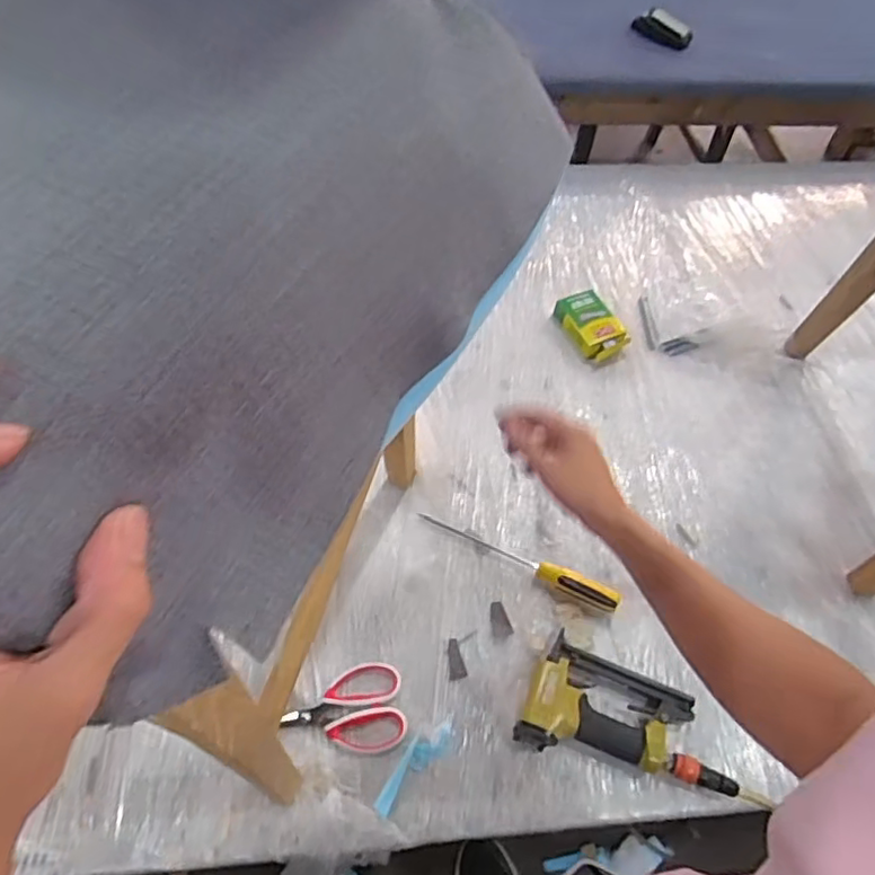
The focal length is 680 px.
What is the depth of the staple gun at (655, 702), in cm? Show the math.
Edges: (527, 690), (740, 789)
Real size ≈ 27.8 cm
Size in the image = √((740 − 527)² + (789 − 690)²) = 235 px
Depth = focal length × real size ÷ size in the image = 680 × 27.8 ÷ 235 = 80.4 cm
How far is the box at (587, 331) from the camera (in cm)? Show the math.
Edges: (567, 296), (614, 357)
Real size ≈ 12.9 cm
Size in the image = √((614 − 567)² + (357 − 296)²) = 77 px
Depth = focal length × real size ÷ size in the image = 680 × 12.9 ÷ 77 = 113.9 cm
